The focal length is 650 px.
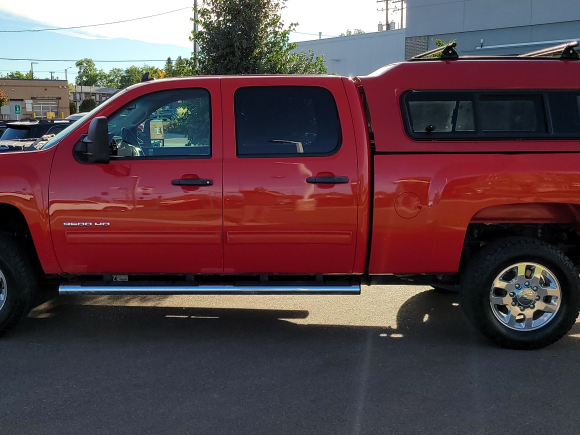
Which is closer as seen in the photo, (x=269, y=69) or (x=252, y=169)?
(x=252, y=169)

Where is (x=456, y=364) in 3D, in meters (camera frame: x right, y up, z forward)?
(1.20, -1.07, 4.82)

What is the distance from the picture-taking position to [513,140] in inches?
198

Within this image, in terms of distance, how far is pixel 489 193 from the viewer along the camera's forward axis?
195 inches

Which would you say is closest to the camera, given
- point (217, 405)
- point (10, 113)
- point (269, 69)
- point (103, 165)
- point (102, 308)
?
point (217, 405)

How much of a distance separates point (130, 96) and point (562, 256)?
11.7 feet

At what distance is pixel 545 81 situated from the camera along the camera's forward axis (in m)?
5.09

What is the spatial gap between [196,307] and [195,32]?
792 cm

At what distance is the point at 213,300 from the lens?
646 cm

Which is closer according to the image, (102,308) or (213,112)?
(213,112)

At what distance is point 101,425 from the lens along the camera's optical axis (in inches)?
145

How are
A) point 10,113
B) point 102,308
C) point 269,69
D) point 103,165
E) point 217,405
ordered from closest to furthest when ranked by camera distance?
1. point 217,405
2. point 103,165
3. point 102,308
4. point 269,69
5. point 10,113

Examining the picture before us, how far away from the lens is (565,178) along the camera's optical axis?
4.98 metres

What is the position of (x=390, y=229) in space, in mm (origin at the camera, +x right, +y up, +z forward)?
(760, -87, 4962)

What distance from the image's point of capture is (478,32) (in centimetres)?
2897

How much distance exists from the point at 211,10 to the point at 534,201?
906 cm

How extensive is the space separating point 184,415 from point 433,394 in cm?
160

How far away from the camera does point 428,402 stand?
13.6 ft

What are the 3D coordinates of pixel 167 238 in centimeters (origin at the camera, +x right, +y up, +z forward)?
(-94, -16, 493)

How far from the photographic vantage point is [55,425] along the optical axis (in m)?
3.66

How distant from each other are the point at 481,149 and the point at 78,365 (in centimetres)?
337

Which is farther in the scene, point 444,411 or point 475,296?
point 475,296

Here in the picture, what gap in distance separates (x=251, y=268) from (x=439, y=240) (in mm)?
1458
